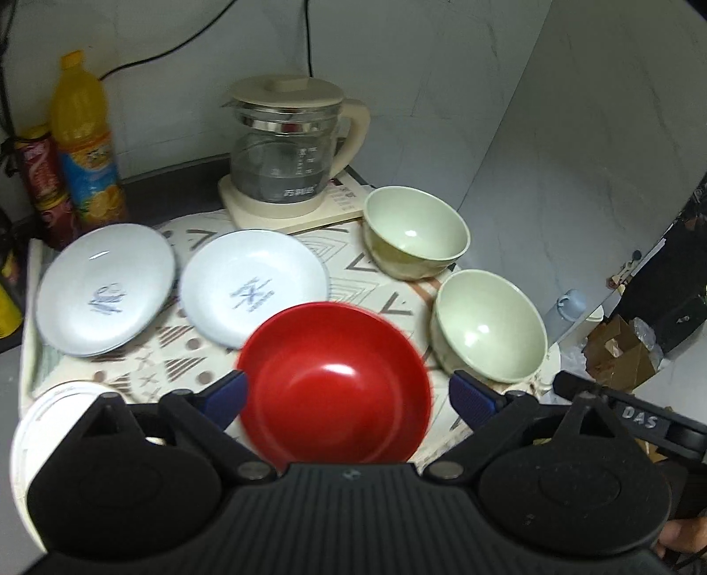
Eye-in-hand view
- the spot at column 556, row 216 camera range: 30.2 inches.
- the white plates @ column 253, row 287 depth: 14.8 inches.
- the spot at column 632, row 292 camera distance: 41.7 inches.
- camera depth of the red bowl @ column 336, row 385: 12.1 inches.
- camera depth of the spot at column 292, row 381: 11.7 inches.
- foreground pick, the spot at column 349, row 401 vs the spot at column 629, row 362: The spot at column 349, row 401.
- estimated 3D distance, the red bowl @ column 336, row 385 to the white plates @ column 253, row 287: 6.1 inches.
